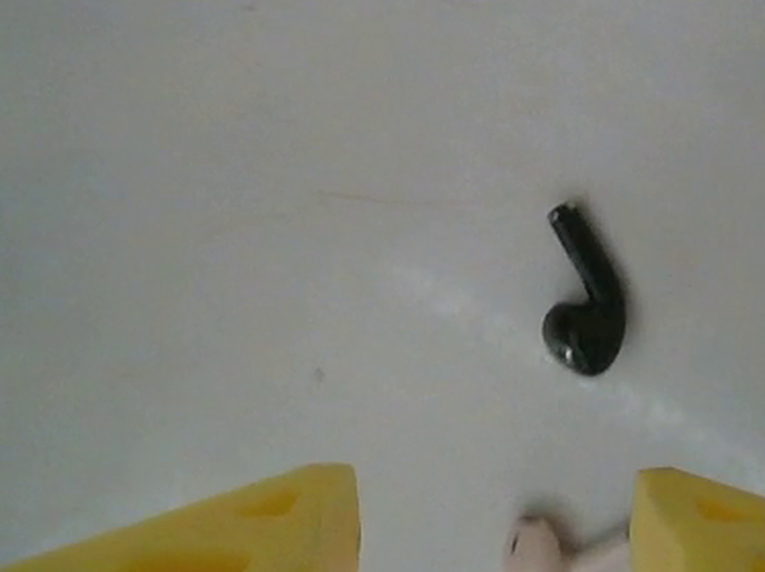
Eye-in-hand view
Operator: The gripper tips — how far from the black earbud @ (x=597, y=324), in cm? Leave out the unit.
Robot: 6.1
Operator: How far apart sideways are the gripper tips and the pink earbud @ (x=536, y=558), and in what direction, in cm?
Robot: 0.9 right
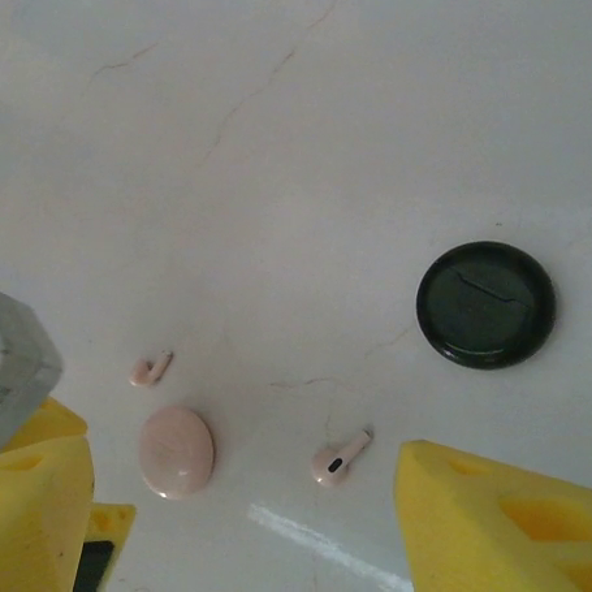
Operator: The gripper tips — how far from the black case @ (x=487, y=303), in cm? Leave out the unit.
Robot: 13.3
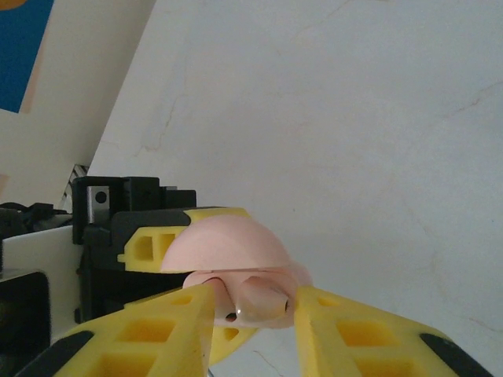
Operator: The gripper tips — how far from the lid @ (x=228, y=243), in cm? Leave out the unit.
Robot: 1.8
